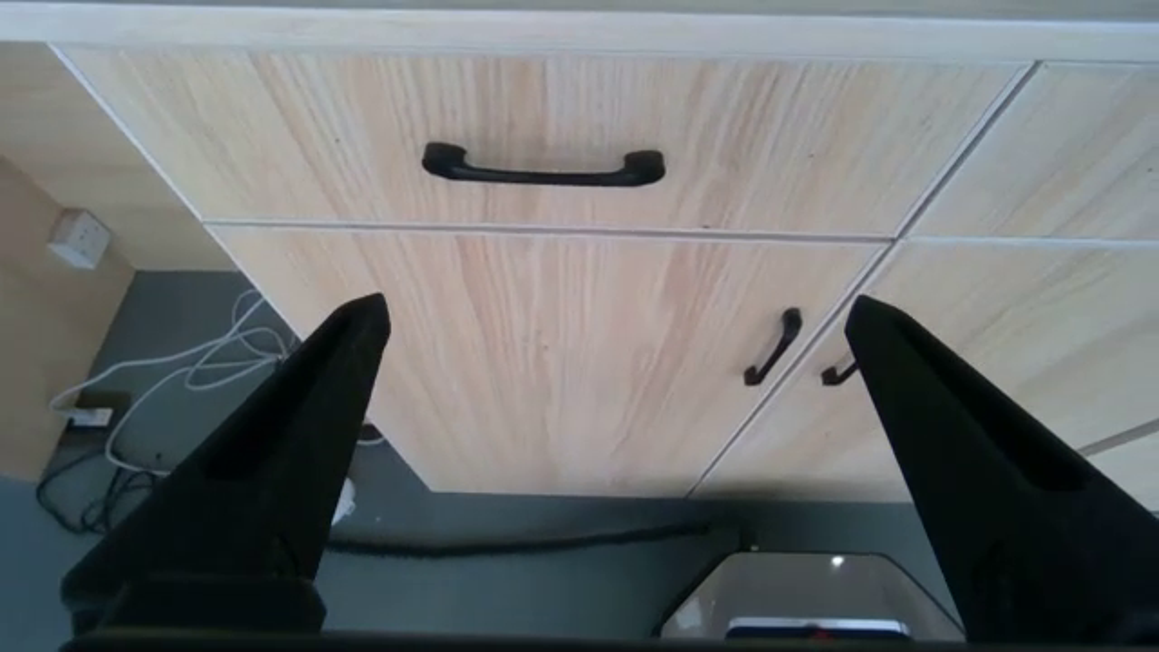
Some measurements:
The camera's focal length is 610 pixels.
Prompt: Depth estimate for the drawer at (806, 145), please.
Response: 12.5 in

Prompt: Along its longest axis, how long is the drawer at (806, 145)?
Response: 16.9 in

